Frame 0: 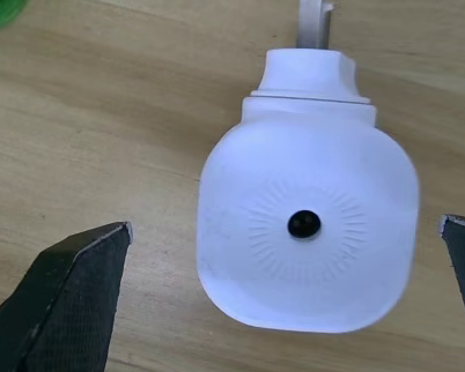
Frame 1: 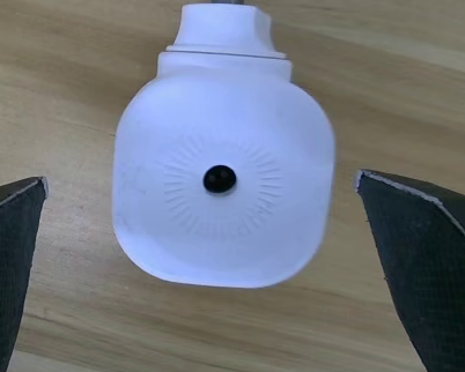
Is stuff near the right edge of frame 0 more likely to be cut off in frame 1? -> No.
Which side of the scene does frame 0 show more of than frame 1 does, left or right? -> Left.
